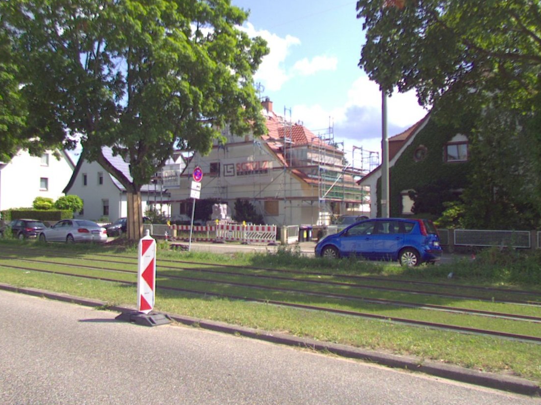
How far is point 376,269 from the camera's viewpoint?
544 inches

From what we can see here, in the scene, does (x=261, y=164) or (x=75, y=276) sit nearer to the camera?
(x=75, y=276)

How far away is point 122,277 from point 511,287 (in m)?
8.98

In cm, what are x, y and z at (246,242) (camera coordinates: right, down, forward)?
(-140, 220, 2804)

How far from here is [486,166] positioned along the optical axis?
2249 centimetres

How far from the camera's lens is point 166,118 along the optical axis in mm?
20134

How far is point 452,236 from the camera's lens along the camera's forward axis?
22.1 m

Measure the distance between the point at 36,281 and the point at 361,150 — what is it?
98.6ft

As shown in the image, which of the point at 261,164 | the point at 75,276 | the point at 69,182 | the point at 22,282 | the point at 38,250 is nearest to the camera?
the point at 22,282

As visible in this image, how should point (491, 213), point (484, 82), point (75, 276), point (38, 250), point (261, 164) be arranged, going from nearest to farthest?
point (75, 276) < point (484, 82) < point (38, 250) < point (491, 213) < point (261, 164)

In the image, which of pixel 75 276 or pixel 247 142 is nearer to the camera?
pixel 75 276

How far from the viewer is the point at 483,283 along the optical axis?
11780mm

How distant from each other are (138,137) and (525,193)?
15.8 metres

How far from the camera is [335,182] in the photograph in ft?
111

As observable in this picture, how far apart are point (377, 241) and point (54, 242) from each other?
727 inches

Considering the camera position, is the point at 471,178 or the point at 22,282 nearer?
the point at 22,282

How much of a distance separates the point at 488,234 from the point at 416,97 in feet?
23.6

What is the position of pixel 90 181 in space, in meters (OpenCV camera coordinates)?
(-17.74, -1.96, 47.06)

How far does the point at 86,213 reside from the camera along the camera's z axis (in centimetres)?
4723

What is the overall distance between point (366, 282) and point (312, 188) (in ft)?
70.5

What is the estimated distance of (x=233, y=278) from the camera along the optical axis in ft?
40.2

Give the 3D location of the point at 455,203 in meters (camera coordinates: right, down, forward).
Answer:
(9.13, 0.03, 25.43)

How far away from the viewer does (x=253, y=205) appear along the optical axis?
3564cm
